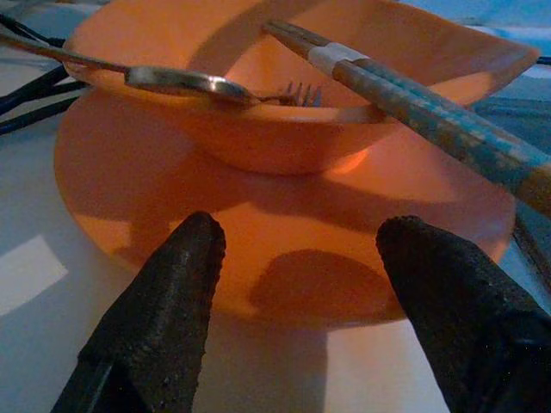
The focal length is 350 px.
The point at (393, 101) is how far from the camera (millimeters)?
79 mm
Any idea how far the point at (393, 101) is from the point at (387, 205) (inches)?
2.8 in
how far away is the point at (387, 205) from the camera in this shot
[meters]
0.143 m
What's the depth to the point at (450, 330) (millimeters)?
69 mm
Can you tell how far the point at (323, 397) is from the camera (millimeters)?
92 mm
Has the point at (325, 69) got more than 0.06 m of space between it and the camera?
yes
